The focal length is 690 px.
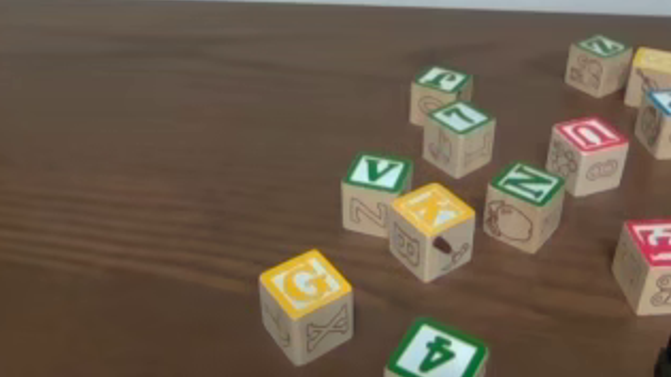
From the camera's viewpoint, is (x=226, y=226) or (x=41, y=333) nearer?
(x=41, y=333)

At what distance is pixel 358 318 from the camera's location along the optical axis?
32.0cm

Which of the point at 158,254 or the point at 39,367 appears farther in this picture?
the point at 158,254

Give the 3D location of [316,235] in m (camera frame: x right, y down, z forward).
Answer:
(-0.010, 0.024, 0.365)

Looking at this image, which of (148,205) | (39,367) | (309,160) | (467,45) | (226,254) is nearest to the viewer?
(39,367)

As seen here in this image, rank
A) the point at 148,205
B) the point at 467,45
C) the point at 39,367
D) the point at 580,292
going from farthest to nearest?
1. the point at 467,45
2. the point at 148,205
3. the point at 580,292
4. the point at 39,367

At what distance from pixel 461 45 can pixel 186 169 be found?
247 millimetres

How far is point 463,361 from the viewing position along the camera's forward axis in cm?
26.4

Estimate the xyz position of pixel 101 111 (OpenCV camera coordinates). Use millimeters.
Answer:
(-162, -53, 471)

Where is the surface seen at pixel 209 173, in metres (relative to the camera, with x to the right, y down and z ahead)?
(-0.075, -0.009, 0.410)

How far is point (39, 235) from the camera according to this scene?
0.37 m

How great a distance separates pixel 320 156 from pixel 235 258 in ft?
0.32

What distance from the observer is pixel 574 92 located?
477 millimetres

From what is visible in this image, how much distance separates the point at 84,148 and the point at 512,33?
341 millimetres

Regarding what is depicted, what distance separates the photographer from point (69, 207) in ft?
1.27

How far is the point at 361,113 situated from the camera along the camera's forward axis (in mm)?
460

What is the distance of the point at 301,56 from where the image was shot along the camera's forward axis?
1.737 feet

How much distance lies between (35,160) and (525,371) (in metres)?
0.31

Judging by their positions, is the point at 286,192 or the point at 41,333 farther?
the point at 286,192

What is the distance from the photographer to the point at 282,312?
28.8 centimetres

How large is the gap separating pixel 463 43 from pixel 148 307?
333 millimetres

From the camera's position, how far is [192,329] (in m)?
0.32

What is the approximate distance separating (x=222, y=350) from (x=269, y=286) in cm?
3.8
